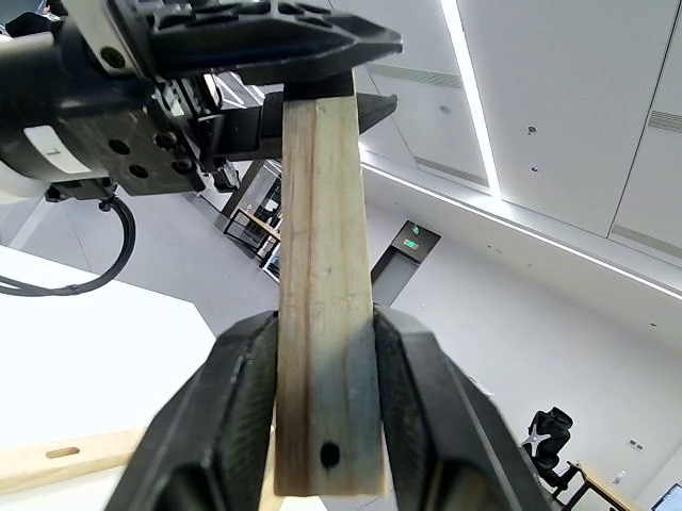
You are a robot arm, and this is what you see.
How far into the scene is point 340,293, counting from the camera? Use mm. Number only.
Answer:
97
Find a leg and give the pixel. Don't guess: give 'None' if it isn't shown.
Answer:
320,267
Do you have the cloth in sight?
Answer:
No.
